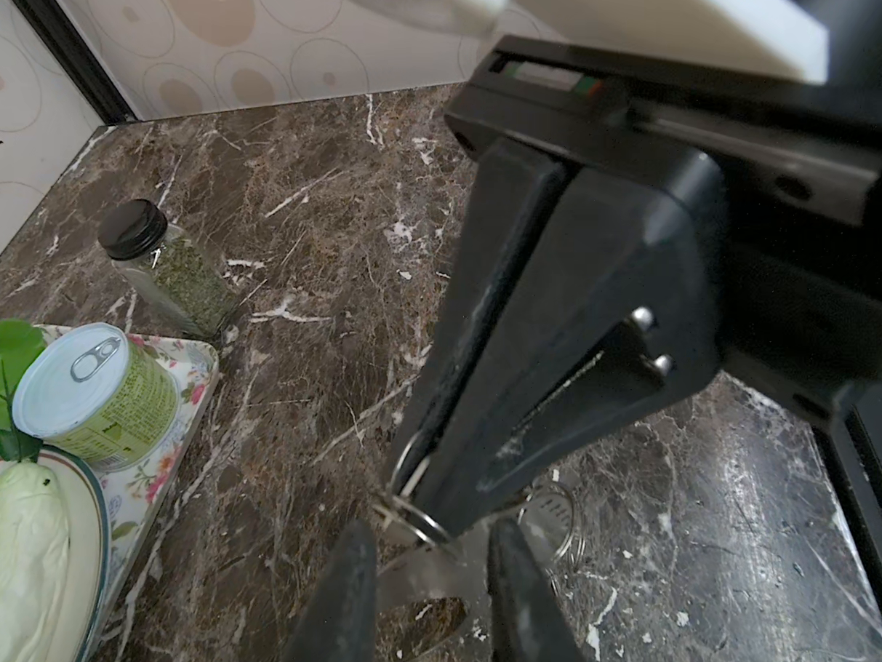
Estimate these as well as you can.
gripper advance to level with the green can: 0.175 m.
sideways move to the floral tray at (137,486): Left: 0.197 m.
the floral tray forward distance from tips along the gripper's pointing direction: 0.169 m.
the pale green vegetable up/down from approach axis (gripper frame): Down: 0.171 m.
the pale green vegetable L/R of the gripper: Left.
claw tip to the herb jar at (166,265) distance: 0.314 m.
remaining fingertip advance to the pale green vegetable: 0.088 m.
